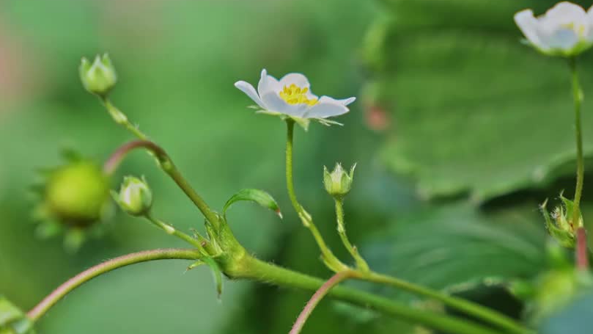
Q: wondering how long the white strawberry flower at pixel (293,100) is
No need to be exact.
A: About 0.02 meters.
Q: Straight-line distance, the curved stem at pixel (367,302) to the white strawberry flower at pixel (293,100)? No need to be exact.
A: Approximately 0.04 meters.
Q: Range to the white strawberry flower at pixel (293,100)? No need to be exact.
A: Depth: 0.28 meters.
